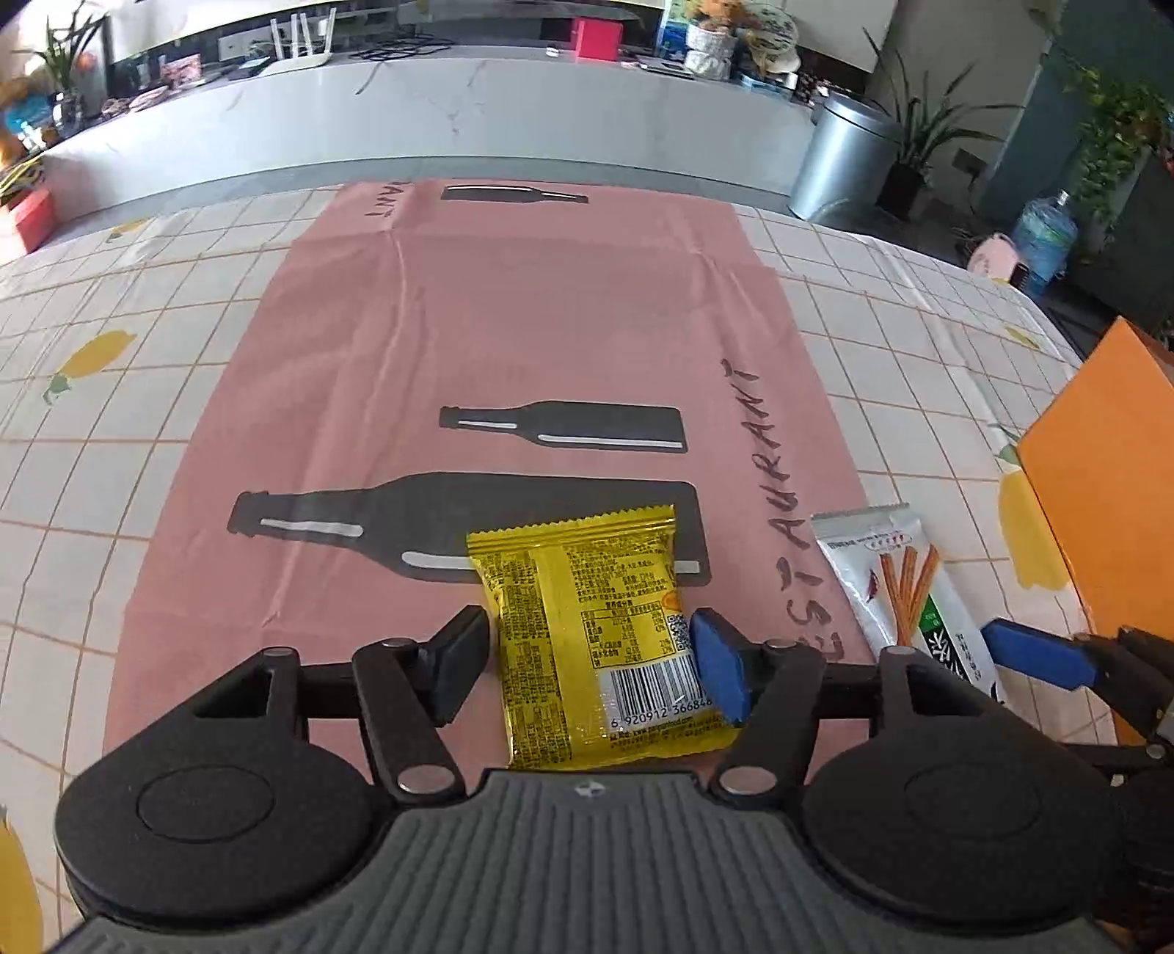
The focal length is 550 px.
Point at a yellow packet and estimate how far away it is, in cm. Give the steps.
Pixel: (599, 632)
Edge pixels: (499, 660), (686, 623)
Apparent size = √((686 − 499)² + (660 − 623)²) = 191 px
Physical size ≈ 5.3 cm
Distance from the camera = focal length × physical size ÷ apparent size = 550 × 5.3 ÷ 191 = 15.3 cm
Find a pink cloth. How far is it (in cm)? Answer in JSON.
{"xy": [514, 331], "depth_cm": 25.3}
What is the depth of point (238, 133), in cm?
106.0
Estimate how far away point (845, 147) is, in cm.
115.6
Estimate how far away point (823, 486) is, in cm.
22.5
